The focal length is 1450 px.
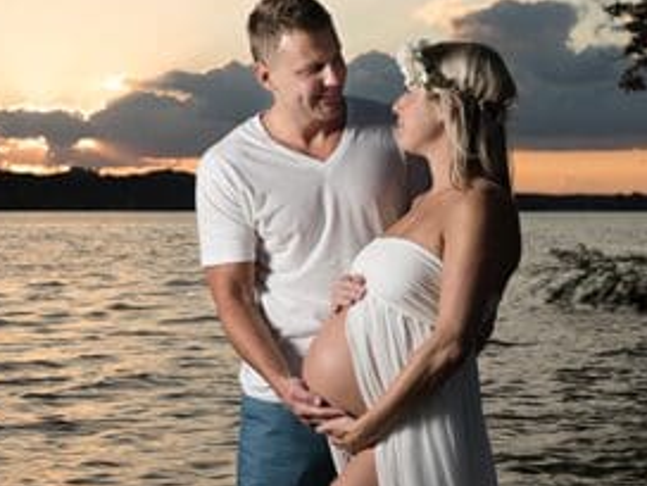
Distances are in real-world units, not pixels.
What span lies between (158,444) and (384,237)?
10.0 metres

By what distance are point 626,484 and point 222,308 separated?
7.31m

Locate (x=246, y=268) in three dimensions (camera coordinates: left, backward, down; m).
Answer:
(0.27, -5.15, 0.09)

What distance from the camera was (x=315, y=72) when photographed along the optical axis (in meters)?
5.02

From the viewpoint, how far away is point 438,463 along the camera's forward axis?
4667mm

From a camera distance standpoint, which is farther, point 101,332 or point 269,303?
point 101,332

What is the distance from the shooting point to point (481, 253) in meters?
4.42

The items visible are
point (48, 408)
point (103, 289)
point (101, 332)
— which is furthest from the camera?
point (103, 289)

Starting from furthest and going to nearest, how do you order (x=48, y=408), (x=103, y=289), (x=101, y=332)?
(x=103, y=289), (x=101, y=332), (x=48, y=408)

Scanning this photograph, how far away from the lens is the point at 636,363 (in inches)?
875

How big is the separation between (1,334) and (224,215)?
2435cm

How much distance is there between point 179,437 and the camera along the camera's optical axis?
14805mm

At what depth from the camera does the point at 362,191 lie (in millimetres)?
5092

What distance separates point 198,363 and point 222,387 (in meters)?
3.27

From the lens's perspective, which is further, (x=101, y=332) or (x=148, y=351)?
(x=101, y=332)

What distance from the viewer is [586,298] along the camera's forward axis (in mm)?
32346

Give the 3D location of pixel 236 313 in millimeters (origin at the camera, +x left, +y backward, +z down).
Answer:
(305, -5099, 247)

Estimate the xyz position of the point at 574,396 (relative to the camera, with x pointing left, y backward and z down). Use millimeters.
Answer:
(-3127, -18228, 1916)

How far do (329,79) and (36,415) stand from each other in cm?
1235

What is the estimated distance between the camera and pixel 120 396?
726 inches

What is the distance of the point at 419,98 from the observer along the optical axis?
457 centimetres

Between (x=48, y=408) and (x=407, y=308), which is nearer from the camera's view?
(x=407, y=308)

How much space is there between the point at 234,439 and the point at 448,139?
1050cm
